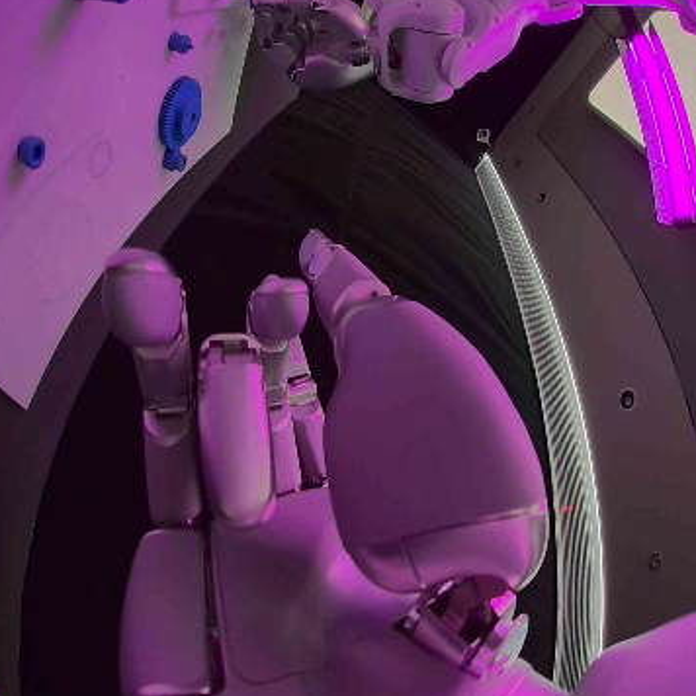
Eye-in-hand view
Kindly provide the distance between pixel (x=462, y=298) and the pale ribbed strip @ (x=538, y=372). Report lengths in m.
0.626

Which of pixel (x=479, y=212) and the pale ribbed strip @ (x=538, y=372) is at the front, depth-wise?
pale ribbed strip @ (x=538, y=372)

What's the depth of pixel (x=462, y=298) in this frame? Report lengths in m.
1.219

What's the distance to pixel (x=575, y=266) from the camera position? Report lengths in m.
1.234

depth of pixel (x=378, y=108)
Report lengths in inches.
75.1

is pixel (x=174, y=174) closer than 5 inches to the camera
no

